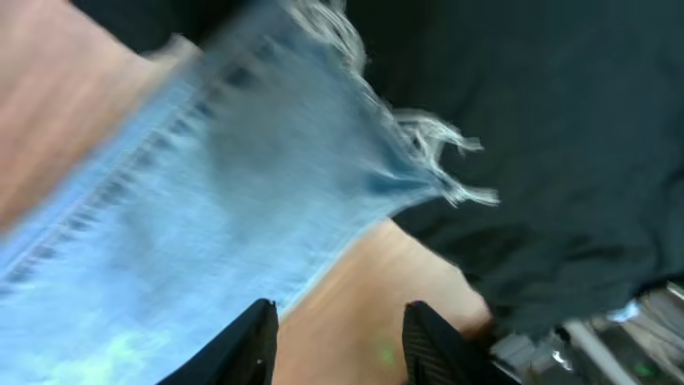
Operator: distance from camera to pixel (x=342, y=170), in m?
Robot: 0.190 m
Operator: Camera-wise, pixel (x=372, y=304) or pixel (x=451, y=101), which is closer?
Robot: Pixel (x=451, y=101)
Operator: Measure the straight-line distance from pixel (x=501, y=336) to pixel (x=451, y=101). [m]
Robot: 0.236 m
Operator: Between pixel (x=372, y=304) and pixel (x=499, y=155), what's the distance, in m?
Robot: 0.139 m
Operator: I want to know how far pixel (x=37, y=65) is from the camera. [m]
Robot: 0.144 m
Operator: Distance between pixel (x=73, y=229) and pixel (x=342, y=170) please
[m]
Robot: 0.148 m
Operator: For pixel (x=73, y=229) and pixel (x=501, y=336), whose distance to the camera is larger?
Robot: Pixel (x=501, y=336)
